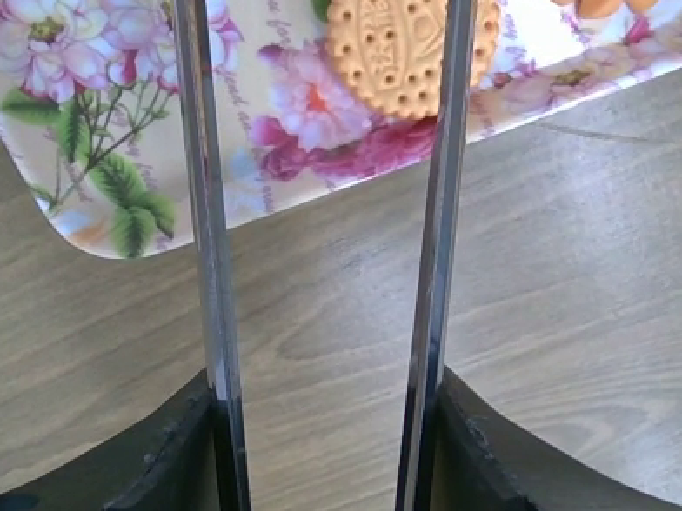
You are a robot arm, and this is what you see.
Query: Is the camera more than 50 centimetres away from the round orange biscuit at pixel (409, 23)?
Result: No.
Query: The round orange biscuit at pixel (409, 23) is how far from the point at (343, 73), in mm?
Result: Roughly 22 millimetres.
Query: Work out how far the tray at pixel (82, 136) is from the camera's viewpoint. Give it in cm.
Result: Roughly 20.6 centimetres.
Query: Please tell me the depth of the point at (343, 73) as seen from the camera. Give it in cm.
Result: Roughly 19.3 centimetres.
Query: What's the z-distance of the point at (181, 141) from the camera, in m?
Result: Roughly 0.208 metres.
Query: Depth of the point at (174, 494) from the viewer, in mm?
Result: Roughly 93 millimetres.
